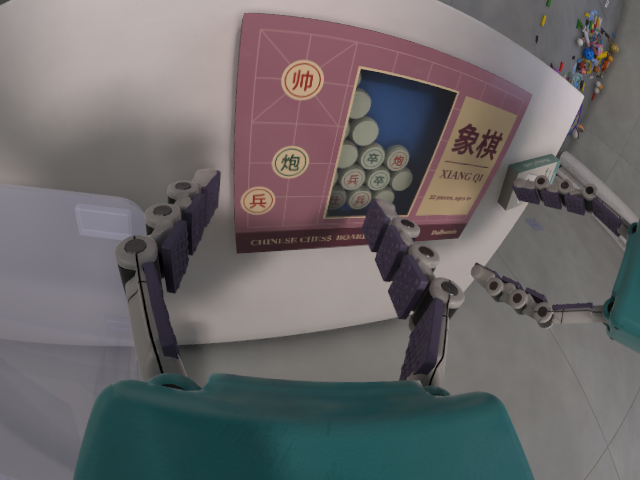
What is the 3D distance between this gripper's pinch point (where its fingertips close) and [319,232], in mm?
79

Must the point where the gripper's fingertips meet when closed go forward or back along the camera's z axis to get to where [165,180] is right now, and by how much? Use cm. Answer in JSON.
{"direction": "forward", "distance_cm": 3.7}

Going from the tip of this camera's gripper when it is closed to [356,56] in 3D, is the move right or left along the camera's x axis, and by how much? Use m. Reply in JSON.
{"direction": "right", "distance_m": 0.033}

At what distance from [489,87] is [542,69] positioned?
0.11 meters

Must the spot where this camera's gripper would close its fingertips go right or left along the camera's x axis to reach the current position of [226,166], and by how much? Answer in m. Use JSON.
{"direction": "left", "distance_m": 0.054}

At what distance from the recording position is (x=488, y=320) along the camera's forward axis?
1.581ft

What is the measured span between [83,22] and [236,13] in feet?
0.31

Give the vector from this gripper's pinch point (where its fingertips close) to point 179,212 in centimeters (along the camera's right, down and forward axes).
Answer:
(-4.1, 0.4, -4.7)

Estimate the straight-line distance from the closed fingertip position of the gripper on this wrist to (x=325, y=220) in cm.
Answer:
7.2

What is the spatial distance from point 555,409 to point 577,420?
3.08 inches

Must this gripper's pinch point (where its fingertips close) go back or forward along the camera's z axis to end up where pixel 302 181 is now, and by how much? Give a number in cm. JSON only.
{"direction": "forward", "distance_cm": 3.9}

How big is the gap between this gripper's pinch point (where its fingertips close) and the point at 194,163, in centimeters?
9.2

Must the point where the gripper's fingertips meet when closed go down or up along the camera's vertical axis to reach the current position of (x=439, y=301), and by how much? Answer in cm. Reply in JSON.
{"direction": "down", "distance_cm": 3.7}

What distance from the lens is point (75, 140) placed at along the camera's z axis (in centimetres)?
13.9

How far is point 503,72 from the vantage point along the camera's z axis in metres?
0.18

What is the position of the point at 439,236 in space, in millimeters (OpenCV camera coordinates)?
(121, -4, 273)

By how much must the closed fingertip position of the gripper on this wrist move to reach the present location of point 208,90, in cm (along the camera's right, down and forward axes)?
(-5.6, -7.8, 0.3)

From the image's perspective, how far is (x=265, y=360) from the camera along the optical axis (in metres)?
0.37

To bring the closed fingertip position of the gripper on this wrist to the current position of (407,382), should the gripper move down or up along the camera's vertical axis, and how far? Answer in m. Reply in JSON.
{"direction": "down", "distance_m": 0.045}

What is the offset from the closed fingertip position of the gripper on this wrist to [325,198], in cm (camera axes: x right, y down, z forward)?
(1.7, -1.5, 5.4)
